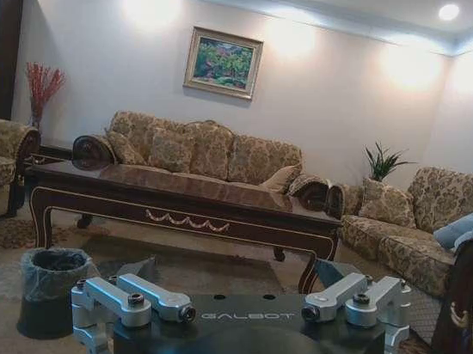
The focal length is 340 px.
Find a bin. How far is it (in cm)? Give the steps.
Pixel: (52, 288)
Endpoints: (51, 338), (58, 249)
Apparent size = √((58 − 51)² + (338 − 249)²) = 89 px
Physical size ≈ 33.8 cm
Depth = focal length × physical size ÷ apparent size = 340 × 33.8 ÷ 89 = 129.1 cm
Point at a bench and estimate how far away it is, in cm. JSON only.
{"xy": [181, 201], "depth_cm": 181.7}
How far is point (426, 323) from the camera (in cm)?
167.2
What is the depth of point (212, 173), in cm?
355.4
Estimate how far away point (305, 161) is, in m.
3.967
